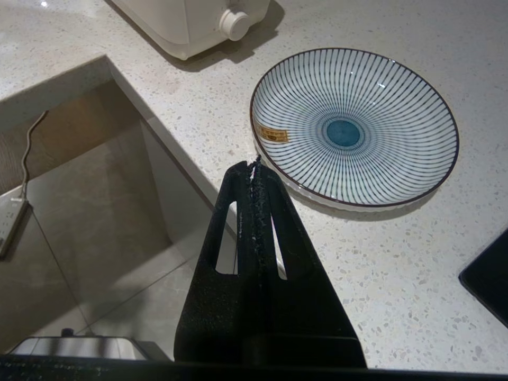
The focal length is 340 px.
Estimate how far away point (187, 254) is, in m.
1.075
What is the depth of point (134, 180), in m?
1.322
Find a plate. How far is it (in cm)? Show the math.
Position in the image: (353, 127)
Endpoints: (252, 129), (457, 129)
Size in pixels = 457 - 252 = 205 px
True size ≈ 18.3 cm
Distance from the camera = focal length × true size / size in pixels = 340 × 18.3 / 205 = 30.4 cm
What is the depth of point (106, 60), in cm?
40.5
